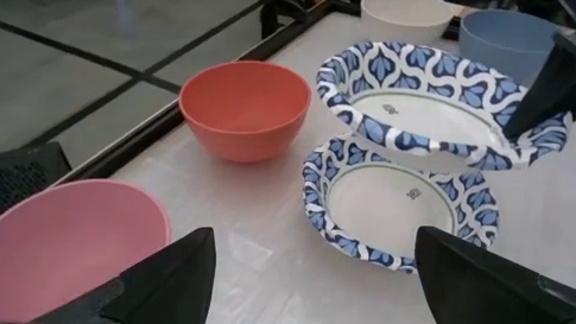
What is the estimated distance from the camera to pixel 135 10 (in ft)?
10.549

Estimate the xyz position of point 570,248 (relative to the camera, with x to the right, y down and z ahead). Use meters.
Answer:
(0.288, 0.088, 0.391)

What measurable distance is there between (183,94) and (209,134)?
0.234ft

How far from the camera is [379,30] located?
661 mm

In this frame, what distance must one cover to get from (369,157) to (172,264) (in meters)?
0.379

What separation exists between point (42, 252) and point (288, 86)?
12.66 inches

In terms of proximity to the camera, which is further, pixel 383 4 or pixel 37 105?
pixel 37 105

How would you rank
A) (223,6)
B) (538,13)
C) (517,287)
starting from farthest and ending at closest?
(223,6)
(538,13)
(517,287)

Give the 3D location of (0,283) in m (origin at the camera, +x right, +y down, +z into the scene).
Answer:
(-0.221, 0.093, 0.284)

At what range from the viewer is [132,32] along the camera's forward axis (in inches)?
114.35

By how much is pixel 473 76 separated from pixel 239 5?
3.364 meters

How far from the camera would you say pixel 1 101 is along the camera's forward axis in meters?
2.170

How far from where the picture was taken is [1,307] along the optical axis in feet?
0.899

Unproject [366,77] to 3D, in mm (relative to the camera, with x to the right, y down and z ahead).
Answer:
(75, -80, 373)

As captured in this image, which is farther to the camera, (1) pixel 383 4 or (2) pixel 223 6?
(2) pixel 223 6

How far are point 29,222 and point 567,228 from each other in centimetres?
52.4

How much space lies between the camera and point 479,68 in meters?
0.361

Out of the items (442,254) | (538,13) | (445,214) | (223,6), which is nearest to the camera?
(442,254)

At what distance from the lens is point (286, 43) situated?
2.323ft

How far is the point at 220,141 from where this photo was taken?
0.411 meters

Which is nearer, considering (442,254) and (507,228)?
(442,254)

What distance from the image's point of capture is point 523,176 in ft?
1.544

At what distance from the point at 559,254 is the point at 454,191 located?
119 millimetres
